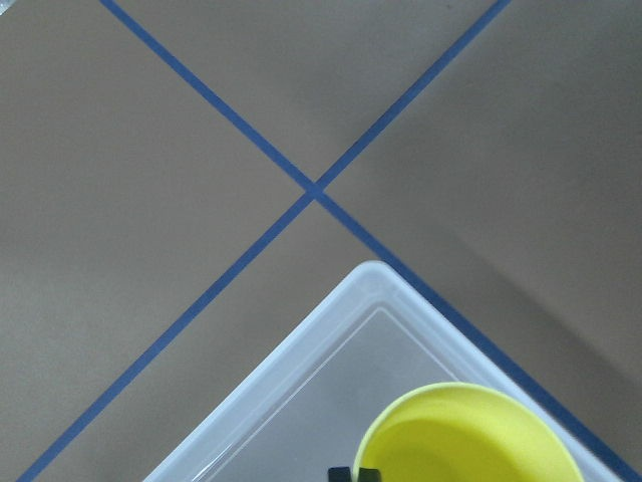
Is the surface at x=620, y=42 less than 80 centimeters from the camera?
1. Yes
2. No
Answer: 1
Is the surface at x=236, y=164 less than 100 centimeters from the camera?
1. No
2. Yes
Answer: 2
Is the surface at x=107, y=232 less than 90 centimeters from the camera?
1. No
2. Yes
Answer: 2
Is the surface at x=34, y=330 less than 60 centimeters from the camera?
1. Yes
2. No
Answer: 1
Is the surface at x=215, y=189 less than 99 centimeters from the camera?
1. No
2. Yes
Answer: 2
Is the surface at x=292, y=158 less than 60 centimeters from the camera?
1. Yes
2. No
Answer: 1
